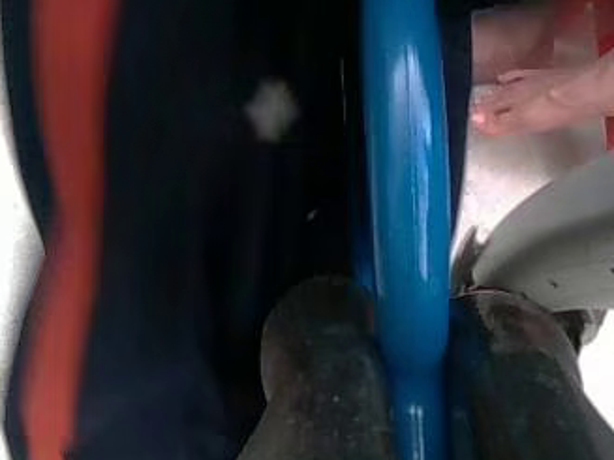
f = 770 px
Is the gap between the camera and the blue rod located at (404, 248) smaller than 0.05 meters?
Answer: No
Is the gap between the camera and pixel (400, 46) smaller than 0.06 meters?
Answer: No
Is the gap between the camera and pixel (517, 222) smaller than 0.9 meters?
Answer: Yes
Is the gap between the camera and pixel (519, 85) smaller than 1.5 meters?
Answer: Yes
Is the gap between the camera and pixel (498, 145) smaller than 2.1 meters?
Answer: Yes
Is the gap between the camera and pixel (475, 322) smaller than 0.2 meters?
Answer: Yes
